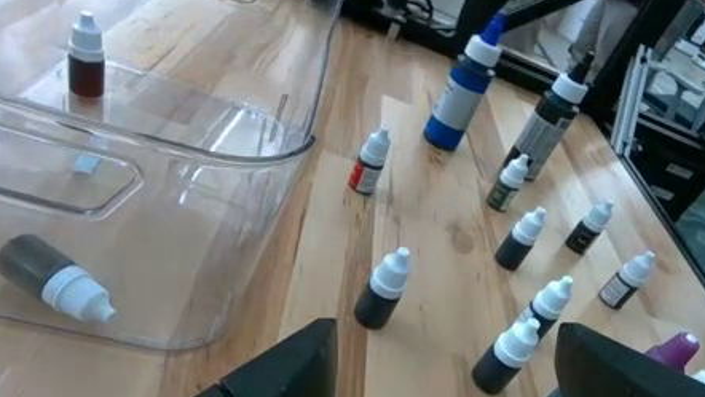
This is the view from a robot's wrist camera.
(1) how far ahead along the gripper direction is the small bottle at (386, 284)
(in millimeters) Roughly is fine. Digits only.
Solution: 138
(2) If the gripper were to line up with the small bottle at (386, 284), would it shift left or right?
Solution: left
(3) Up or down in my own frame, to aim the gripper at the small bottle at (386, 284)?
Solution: down
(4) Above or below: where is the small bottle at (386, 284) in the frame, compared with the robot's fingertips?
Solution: above
